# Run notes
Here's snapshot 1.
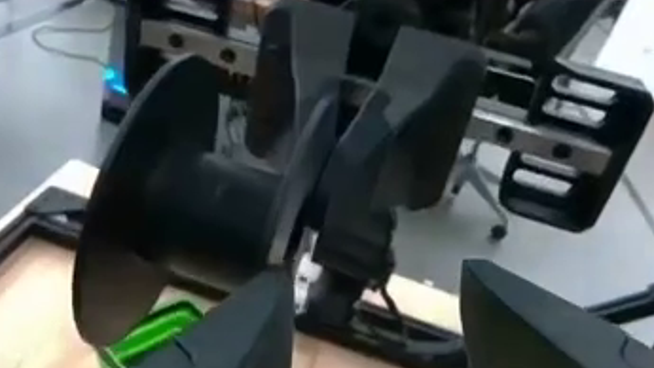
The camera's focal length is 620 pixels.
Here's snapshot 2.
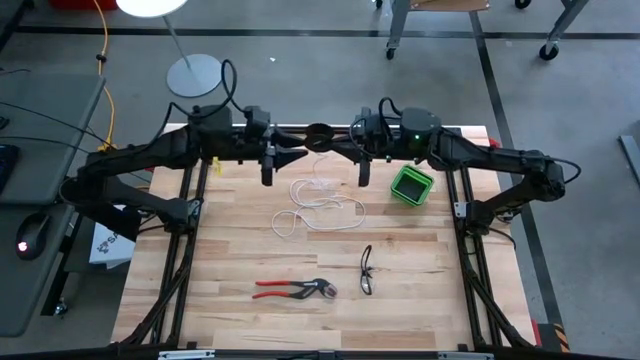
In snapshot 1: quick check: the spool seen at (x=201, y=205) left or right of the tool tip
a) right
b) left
b
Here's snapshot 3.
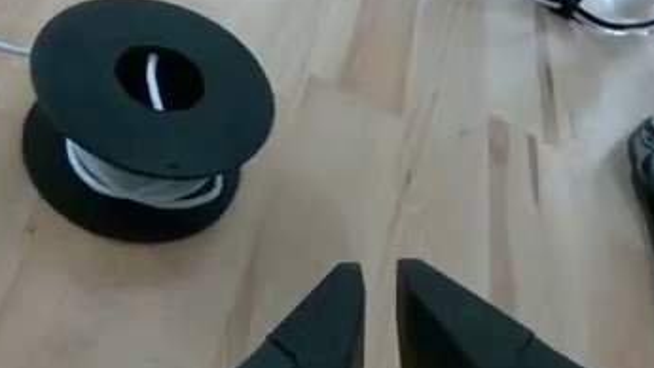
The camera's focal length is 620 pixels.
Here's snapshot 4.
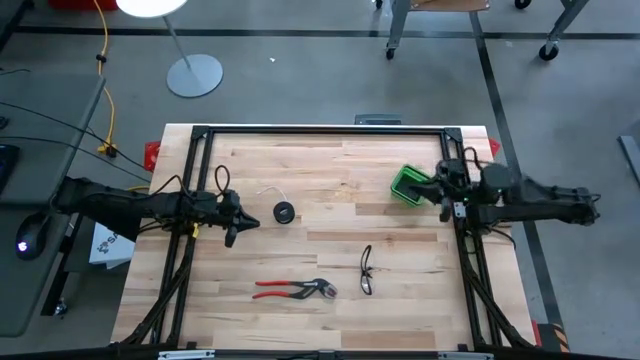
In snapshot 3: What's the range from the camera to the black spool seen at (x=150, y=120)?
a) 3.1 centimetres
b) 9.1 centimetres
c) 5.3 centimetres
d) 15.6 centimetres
d
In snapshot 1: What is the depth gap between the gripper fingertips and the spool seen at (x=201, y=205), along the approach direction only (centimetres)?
2.7 centimetres
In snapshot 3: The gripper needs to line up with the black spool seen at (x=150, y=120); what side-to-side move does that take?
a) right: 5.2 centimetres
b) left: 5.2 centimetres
b
